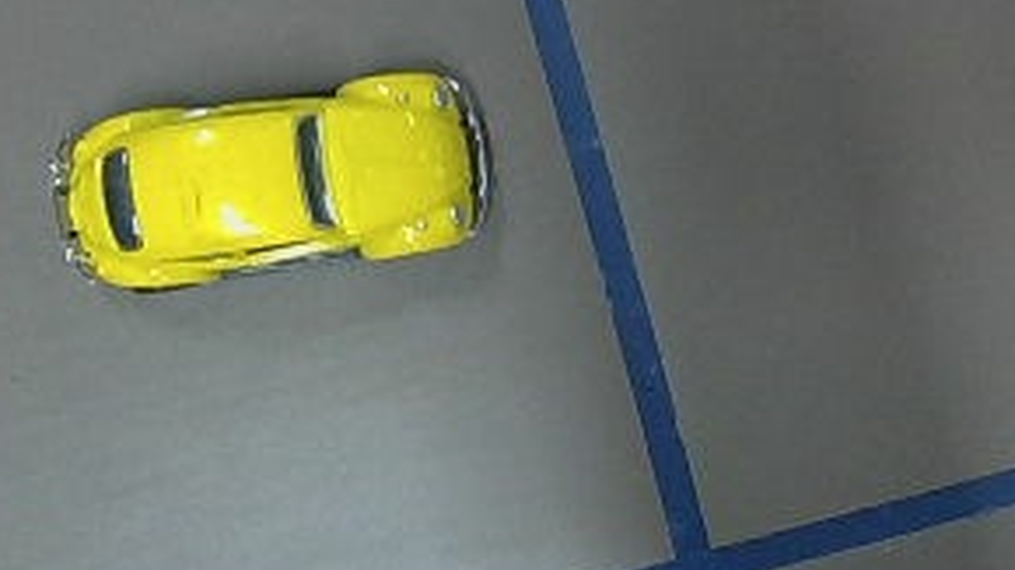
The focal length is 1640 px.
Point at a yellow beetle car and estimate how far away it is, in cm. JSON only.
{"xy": [176, 197], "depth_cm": 38.2}
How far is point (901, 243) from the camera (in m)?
0.41
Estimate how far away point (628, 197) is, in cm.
40.7
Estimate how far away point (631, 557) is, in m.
0.41
